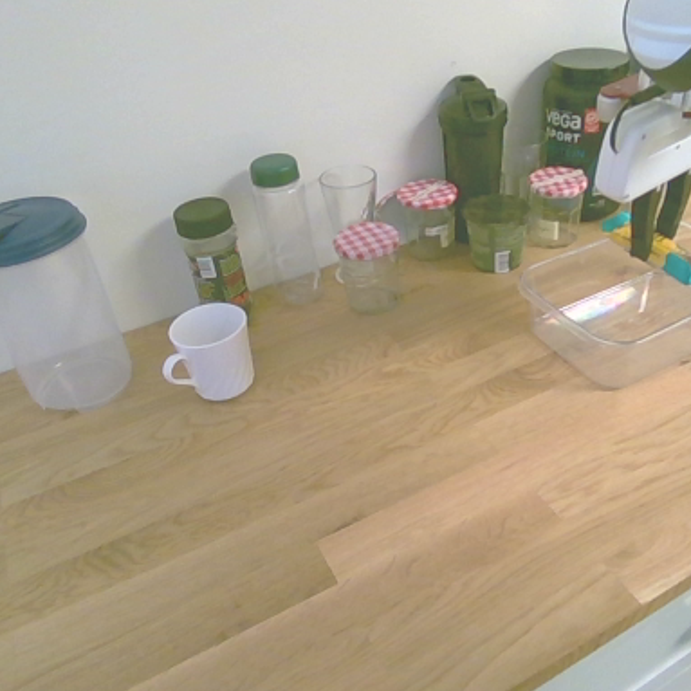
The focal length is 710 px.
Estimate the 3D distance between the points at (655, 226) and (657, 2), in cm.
28.0
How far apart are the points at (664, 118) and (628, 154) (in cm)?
4.8
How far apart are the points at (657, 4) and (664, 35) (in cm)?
2.1
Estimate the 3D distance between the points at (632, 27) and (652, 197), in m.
0.216
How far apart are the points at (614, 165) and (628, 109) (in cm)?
4.9
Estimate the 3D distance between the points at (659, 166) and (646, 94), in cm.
7.2
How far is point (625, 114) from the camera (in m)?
0.611
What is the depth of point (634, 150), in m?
0.619
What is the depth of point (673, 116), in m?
0.634
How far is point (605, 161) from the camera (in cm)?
63.9
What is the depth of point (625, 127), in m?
0.617
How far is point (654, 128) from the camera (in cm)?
62.2
